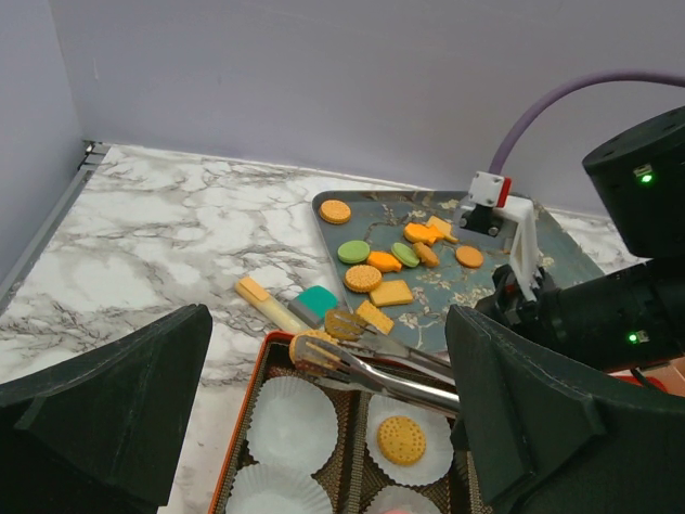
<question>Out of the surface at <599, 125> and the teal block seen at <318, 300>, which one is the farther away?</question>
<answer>surface at <599, 125></answer>
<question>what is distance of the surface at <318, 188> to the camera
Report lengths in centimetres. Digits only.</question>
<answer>70.9</answer>
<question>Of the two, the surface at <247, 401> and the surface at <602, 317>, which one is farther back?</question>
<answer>surface at <247, 401></answer>
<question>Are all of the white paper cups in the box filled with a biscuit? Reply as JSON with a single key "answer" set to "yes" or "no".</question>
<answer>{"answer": "no"}</answer>
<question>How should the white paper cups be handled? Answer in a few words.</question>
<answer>Gently, without crushing the sides.</answer>
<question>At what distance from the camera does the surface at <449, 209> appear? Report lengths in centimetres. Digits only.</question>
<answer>73.8</answer>
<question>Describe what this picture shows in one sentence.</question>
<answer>A robot arm and a pair of metal tongs are at work over a marble-patterned table, with biscuit-like pieces on a dark patterned tray and white paper cups in a red-rimmed box.</answer>
